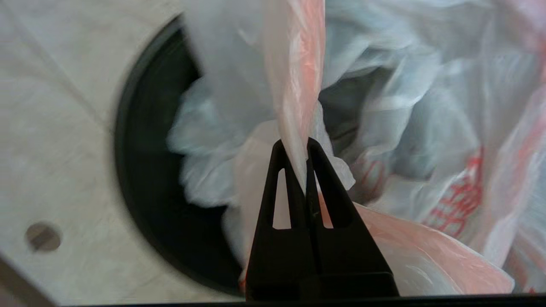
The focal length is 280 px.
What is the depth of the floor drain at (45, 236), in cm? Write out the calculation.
Real size ≈ 5.9 cm
Edge pixels: (26, 236), (59, 236)
Size in the image = 59 - 26 = 33 px
Depth = focal length · real size / size in the image = 280 · 5.9 / 33 = 50.1 cm
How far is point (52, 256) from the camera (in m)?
0.526
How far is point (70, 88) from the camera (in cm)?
46.9
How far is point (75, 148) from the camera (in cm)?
48.7
